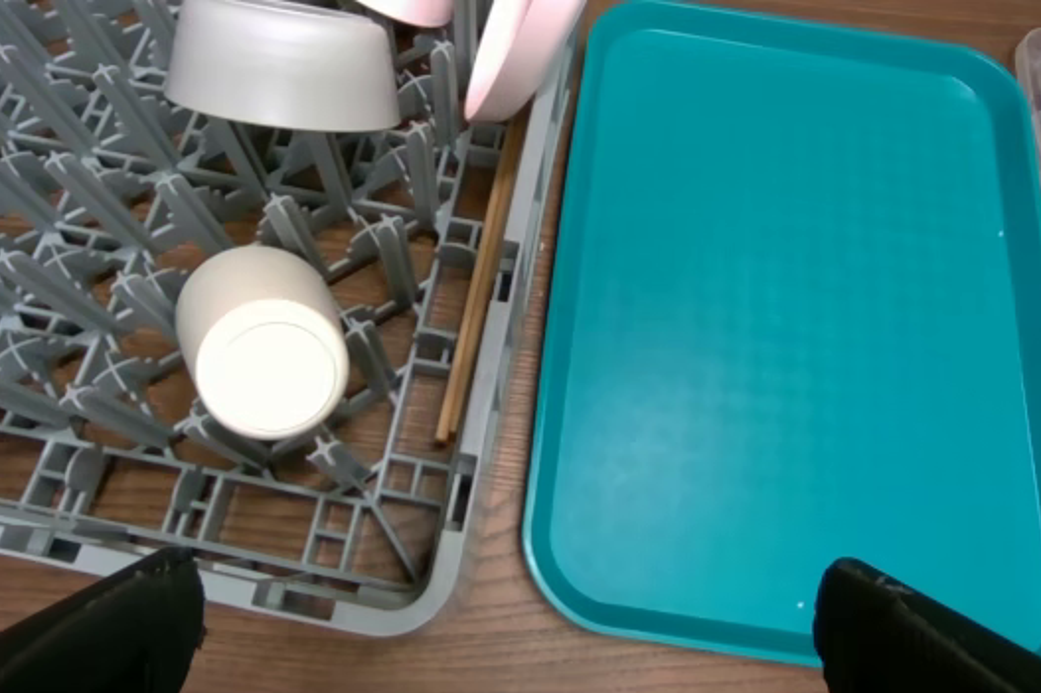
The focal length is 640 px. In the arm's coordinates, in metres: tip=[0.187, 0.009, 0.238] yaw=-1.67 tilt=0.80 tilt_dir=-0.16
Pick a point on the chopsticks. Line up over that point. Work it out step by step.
Chopsticks: at (467, 314)
Where the gripper would land: (476, 585)
Offset right in the picture ≈ -0.011 m
Offset up in the picture ≈ 0.137 m
Picture right, in the arm's axes = (cos(yaw), sin(yaw)) = (cos(-1.67), sin(-1.67)) = (-0.099, -0.995)
Picture up, in the arm's axes = (-sin(yaw), cos(yaw)) = (0.995, -0.099)
Move = offset right * picture right + offset up * picture up = -0.011 * (-0.099, -0.995) + 0.137 * (0.995, -0.099) = (0.137, -0.003) m
Target = tip + move = (0.187, 0.009) + (0.137, -0.003) = (0.324, 0.006) m
Distance to move = sqrt(0.137^2 + (-0.003)^2) = 0.137 m
Lined up already (within 0.02 m)? 0.137 >= 0.02, so no
